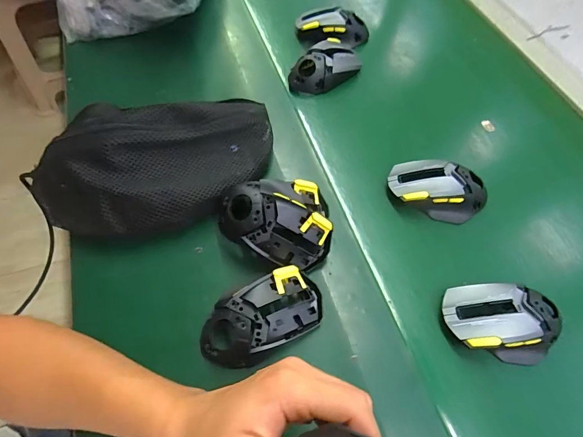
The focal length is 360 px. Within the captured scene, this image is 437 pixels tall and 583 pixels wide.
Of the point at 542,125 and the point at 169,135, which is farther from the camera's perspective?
the point at 542,125

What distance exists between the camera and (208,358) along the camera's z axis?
33.3 centimetres

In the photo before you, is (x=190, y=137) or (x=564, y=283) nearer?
(x=190, y=137)

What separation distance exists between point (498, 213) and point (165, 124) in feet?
3.528

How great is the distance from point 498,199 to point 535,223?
0.411 ft

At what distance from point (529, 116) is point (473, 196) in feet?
2.190

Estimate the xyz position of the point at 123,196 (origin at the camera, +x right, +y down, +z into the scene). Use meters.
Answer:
(-0.171, -0.022, 0.365)

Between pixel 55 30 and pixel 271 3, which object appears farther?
pixel 55 30

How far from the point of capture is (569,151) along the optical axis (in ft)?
3.066

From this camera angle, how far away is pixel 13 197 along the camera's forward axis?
1.190 meters

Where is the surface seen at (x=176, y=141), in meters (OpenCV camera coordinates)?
(-0.125, -0.084, 0.391)

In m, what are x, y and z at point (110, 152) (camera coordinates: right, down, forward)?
(-0.185, -0.067, 0.368)

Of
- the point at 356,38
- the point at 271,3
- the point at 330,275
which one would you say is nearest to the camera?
the point at 330,275

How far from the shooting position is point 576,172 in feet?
3.140

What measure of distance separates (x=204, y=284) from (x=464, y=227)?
105.1 centimetres

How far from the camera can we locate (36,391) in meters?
0.266

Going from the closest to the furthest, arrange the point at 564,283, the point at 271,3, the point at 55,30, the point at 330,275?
the point at 330,275
the point at 271,3
the point at 564,283
the point at 55,30

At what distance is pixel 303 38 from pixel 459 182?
34.5 centimetres

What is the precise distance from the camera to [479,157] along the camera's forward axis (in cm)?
103.2

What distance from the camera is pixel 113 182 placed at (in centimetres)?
36.5

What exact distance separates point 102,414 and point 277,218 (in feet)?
0.676

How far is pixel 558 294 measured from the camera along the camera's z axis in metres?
1.087

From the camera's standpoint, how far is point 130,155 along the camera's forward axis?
37.5 cm
